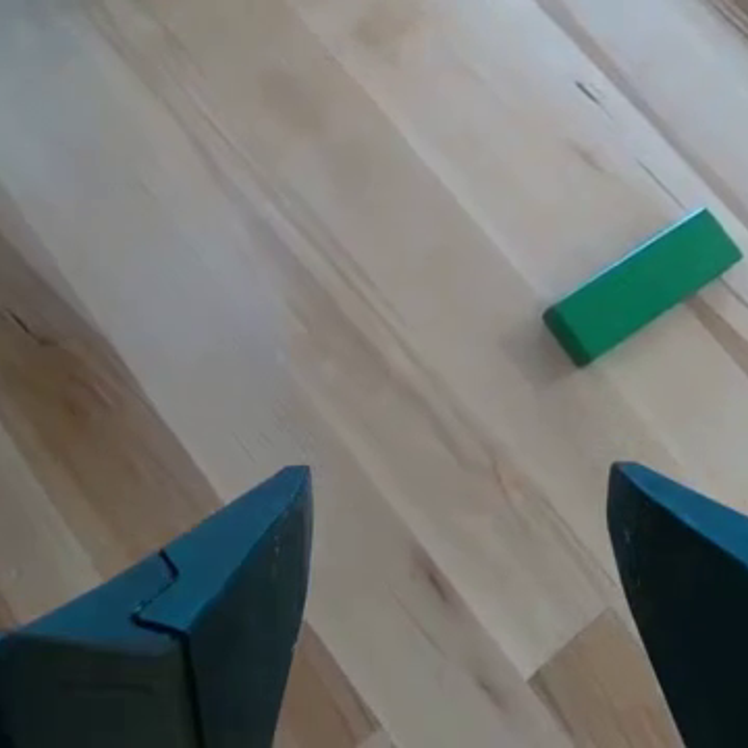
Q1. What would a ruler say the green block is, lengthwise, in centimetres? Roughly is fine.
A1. 8 cm

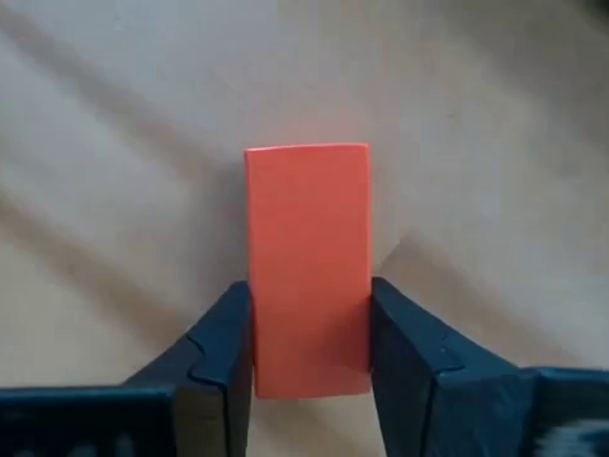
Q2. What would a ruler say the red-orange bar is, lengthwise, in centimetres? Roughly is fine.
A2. 6 cm

